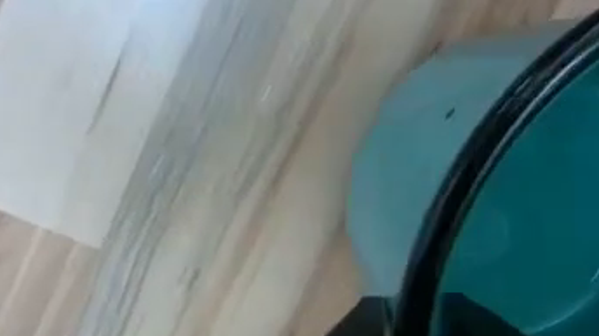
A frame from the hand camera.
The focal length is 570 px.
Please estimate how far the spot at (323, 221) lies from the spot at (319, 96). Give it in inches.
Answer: around 1.5 inches
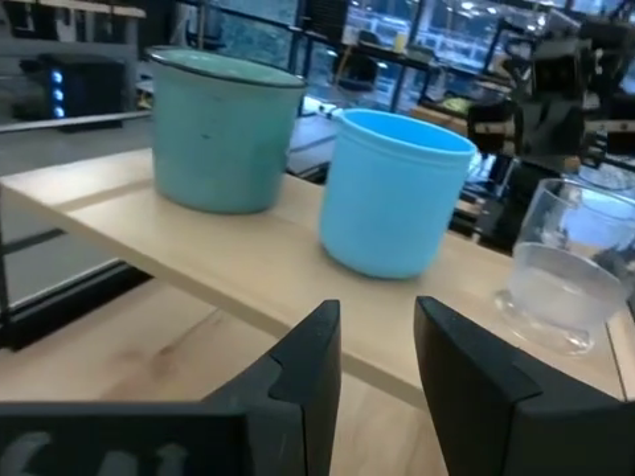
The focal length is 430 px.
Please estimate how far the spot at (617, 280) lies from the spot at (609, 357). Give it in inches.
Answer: around 1.9 inches
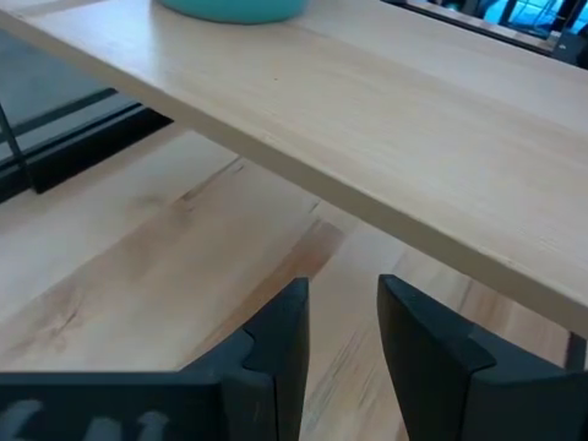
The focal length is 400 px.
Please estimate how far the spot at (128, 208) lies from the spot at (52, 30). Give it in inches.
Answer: around 5.9 inches
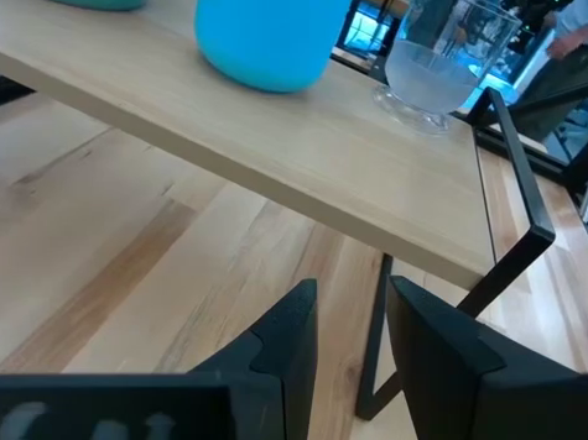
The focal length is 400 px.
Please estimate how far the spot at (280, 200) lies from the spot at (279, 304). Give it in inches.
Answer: around 4.0 inches
